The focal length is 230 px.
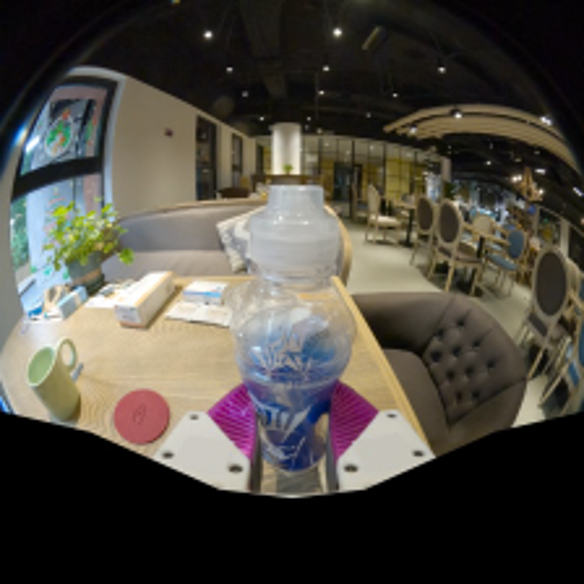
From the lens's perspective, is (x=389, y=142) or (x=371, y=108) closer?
(x=371, y=108)

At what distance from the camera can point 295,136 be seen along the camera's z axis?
432.0cm

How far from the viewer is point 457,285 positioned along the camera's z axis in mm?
2234

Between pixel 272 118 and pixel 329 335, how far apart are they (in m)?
5.65

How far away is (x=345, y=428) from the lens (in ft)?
0.28

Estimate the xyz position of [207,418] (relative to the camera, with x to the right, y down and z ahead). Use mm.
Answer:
(-41, 60, 89)

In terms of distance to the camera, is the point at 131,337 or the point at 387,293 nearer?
the point at 131,337

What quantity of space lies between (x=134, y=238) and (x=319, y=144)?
18.365ft

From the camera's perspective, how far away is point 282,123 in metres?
4.15

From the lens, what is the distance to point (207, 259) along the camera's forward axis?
51.95 inches

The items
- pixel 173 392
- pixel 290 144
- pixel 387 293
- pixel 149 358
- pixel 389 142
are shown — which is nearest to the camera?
pixel 173 392

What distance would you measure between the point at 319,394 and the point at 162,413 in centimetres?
24.5

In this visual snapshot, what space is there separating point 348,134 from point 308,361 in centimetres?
640.0

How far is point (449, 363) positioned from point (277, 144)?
5280 millimetres

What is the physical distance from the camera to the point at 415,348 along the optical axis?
2.311ft

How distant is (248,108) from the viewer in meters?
3.60

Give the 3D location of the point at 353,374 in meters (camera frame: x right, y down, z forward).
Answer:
(0.087, 0.122, 0.310)

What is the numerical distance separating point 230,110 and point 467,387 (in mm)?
5256

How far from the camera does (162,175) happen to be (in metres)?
2.19

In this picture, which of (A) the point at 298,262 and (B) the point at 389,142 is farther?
(B) the point at 389,142

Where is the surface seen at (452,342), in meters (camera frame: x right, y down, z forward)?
(0.500, 0.164, 0.574)

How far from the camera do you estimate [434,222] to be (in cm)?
225.9

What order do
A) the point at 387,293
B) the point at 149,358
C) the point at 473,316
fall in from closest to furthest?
the point at 149,358 < the point at 473,316 < the point at 387,293
